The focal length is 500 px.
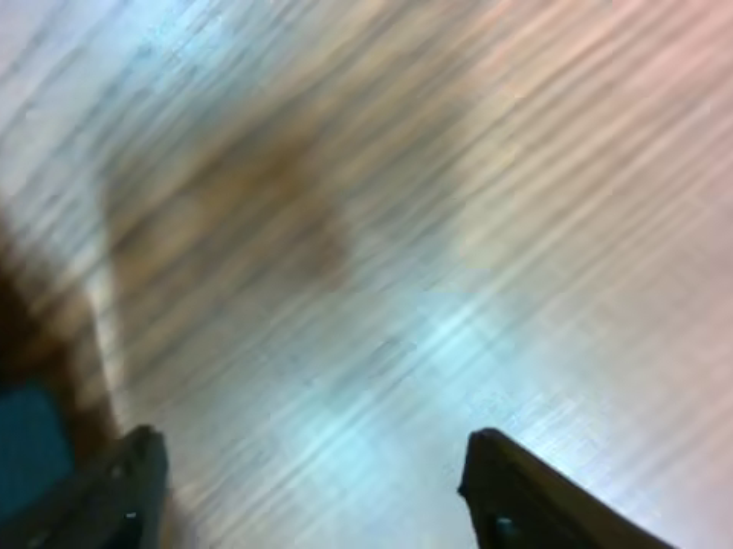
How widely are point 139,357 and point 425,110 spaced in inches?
4.00

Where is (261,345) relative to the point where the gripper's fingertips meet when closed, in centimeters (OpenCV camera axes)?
(-2.0, -1.4, 4.4)

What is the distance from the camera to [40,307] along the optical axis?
122mm

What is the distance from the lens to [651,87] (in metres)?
0.14

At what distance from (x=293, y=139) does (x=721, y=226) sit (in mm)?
130

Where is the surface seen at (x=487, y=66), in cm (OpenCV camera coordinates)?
(3.0, -5.3, 12.8)

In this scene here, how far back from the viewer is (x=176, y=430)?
0.14 m

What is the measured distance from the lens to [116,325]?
128 mm

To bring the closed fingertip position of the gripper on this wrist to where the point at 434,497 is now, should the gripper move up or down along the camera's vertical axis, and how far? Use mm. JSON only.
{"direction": "down", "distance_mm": 41}

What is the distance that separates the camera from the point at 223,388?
0.14 meters

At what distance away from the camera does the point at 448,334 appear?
0.15 metres

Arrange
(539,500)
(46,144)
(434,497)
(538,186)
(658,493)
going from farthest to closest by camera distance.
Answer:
1. (658,493)
2. (434,497)
3. (538,186)
4. (46,144)
5. (539,500)

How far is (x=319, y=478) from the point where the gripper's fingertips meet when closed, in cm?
7.0

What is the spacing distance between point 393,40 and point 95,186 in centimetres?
8.2

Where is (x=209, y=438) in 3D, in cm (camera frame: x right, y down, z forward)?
(-4.7, 4.9, 14.5)

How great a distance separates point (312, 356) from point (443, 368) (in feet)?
0.13

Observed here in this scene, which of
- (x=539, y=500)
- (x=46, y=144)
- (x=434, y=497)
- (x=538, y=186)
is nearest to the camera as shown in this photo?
(x=539, y=500)

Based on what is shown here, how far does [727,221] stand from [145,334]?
0.17 meters

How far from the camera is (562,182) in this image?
5.61 inches

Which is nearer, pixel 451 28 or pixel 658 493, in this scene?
pixel 451 28

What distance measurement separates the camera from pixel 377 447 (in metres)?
0.16

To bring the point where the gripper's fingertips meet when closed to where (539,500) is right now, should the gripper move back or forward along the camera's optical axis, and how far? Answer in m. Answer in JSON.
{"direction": "back", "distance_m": 0.025}

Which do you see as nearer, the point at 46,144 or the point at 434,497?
the point at 46,144

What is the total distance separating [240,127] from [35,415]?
93 millimetres

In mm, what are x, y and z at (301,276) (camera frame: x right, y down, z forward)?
(-18, 1, 135)

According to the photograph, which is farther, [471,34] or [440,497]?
[440,497]

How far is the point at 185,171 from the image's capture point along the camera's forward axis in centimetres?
12.0
